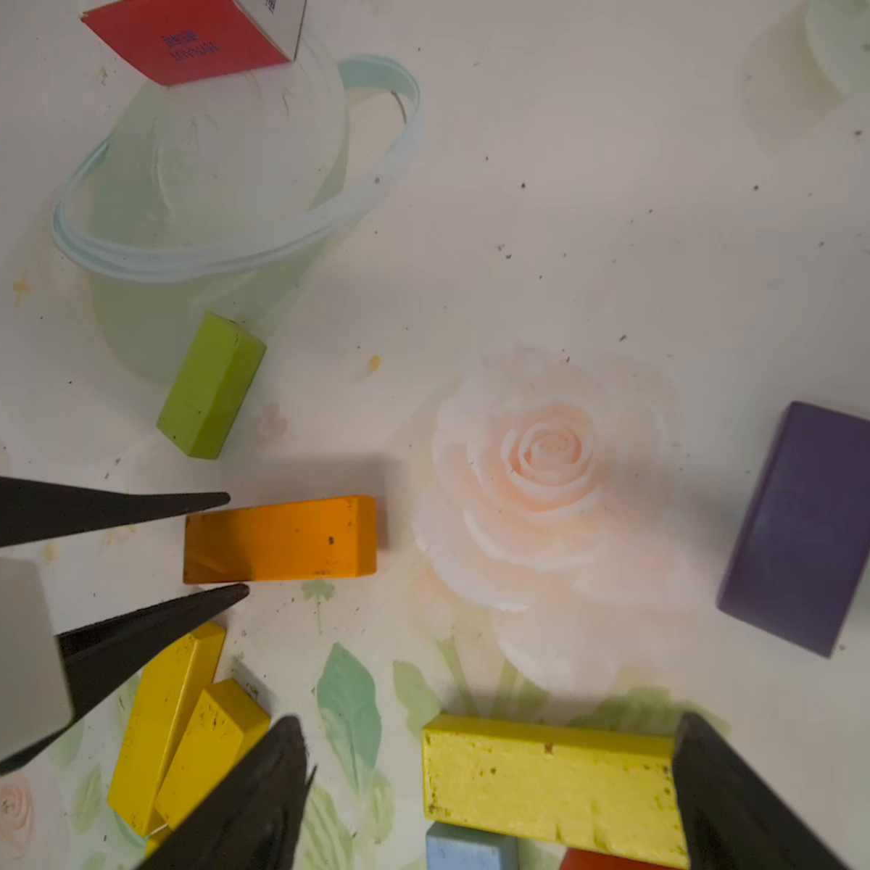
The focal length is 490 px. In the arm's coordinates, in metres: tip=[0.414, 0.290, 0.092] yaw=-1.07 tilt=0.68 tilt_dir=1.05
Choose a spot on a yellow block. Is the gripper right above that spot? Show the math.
Yellow block: at (549, 784)
Spot straight below the gripper: (585, 628)
Error right in the image ≈ -0.009 m
Error up in the image ≈ -0.044 m
Image right, in the arm's axes = (cos(yaw), sin(yaw)) = (cos(-1.07), sin(-1.07)) = (0.480, -0.877)
Image up, in the arm's axes = (-sin(yaw), cos(yaw)) = (0.877, 0.480)
Move = error right * image right + error up * image up = -0.009 * (0.480, -0.877) + (-0.044) * (0.877, 0.480) = (-0.043, -0.013) m
New position = tip + move = (0.414, 0.290) + (-0.043, -0.013) = (0.371, 0.277) m
Distance to move = sqrt((-0.043)^2 + (-0.013)^2) = 0.045 m
Lined up (within 0.02 m)? 0.045 >= 0.02, so no
